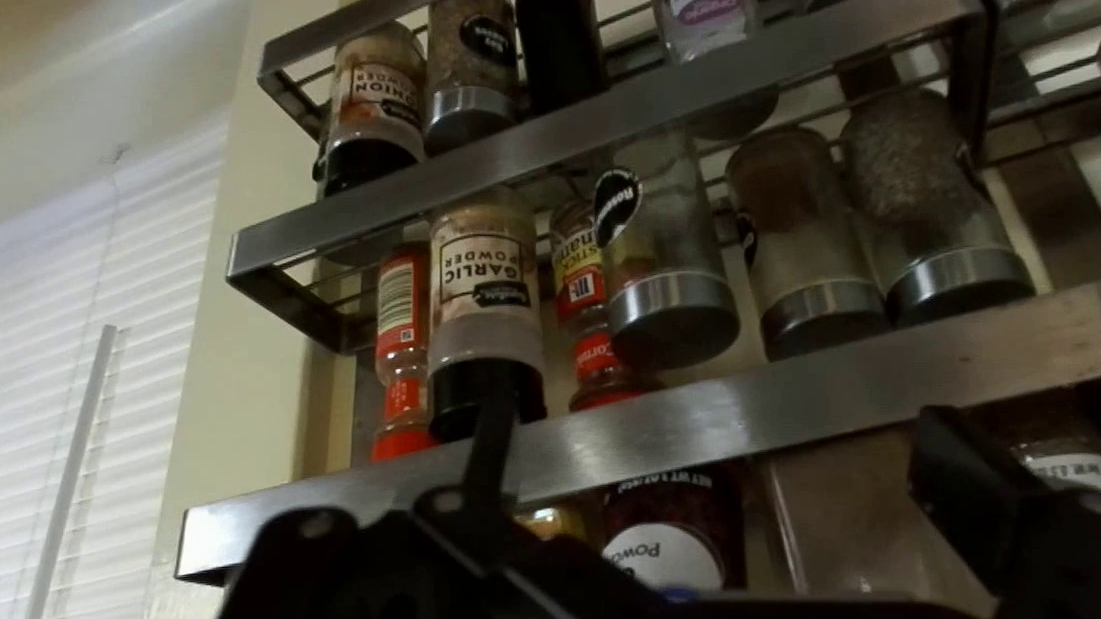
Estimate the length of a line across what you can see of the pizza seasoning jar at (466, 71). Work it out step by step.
Physical span ≈ 4.0 cm
Edge pixels: (427, 70), (517, 73)
Apparent span = √((517 − 427)² + (73 − 70)²) = 90 px
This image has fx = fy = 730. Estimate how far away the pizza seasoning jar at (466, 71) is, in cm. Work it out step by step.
Distance from the camera = focal length × physical span / apparent span = 730 × 4.0 / 90 = 32.4 cm
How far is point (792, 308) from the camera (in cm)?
25.3
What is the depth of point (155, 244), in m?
0.648
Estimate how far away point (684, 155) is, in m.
0.265
